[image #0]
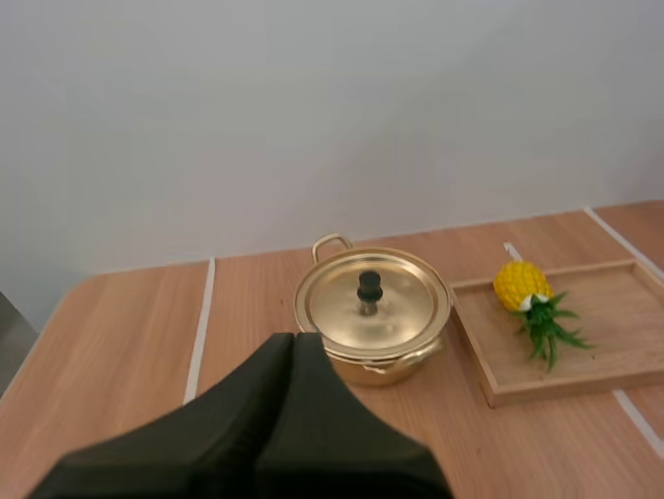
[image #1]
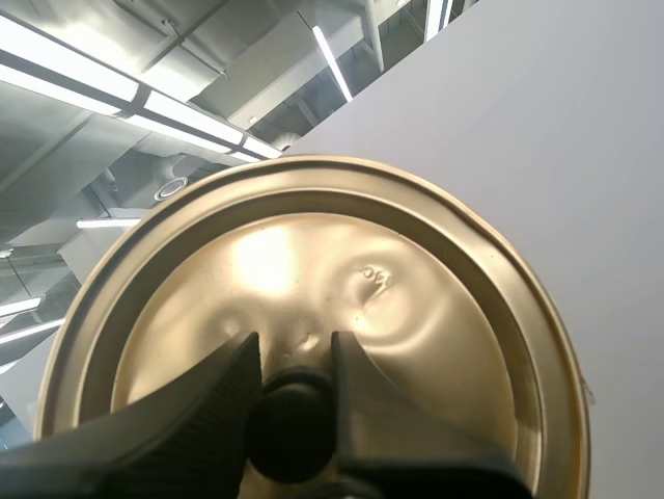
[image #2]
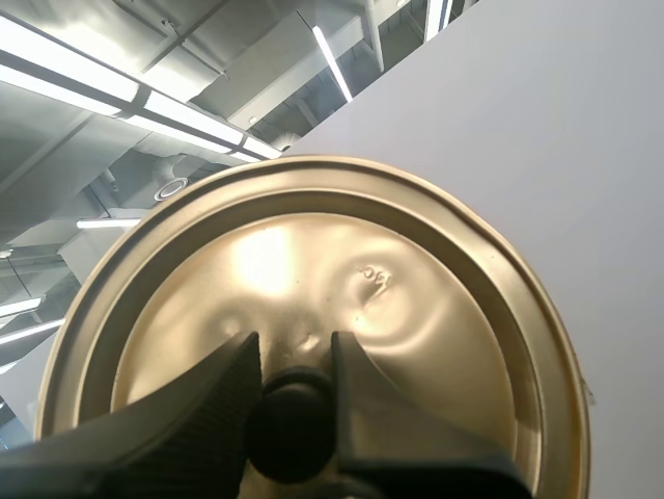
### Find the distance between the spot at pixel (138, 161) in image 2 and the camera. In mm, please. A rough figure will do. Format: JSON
{"value_mm": 1136}

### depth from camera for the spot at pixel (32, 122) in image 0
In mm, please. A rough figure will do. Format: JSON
{"value_mm": 476}

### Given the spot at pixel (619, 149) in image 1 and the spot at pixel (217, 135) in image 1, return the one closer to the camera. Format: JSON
{"value": "spot at pixel (619, 149) in image 1"}

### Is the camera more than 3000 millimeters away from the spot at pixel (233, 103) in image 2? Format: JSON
{"value": false}

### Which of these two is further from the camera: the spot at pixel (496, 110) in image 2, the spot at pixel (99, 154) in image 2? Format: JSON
{"value": "spot at pixel (99, 154) in image 2"}

